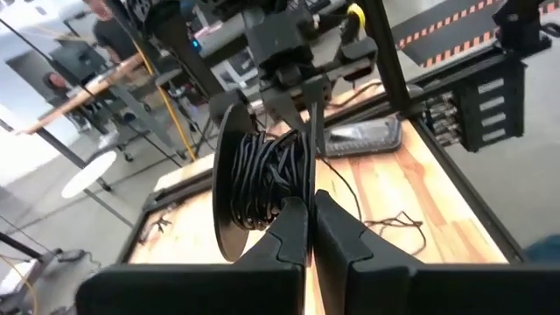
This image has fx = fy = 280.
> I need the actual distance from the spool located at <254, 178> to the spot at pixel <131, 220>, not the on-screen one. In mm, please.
Approximately 2792 mm.
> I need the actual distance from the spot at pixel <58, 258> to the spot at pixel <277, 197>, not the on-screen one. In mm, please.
Approximately 3201 mm.
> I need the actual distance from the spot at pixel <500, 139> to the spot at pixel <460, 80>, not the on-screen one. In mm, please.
Approximately 186 mm.
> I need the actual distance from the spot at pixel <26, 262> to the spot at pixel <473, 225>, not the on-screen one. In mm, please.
Approximately 3291 mm.
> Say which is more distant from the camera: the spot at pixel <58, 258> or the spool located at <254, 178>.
I think the spot at pixel <58, 258>.
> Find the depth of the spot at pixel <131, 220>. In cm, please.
Roughly 251.6 cm.
